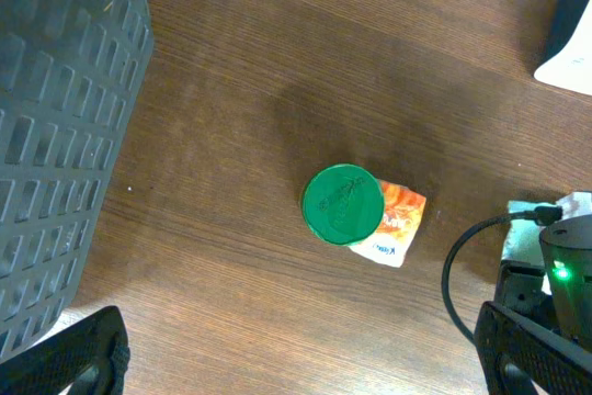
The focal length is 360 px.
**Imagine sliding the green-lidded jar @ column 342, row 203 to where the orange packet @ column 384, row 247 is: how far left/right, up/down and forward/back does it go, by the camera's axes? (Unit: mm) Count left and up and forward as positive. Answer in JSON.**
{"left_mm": -46, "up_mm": -43, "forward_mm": 55}

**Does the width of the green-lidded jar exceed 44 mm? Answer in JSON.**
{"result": true}

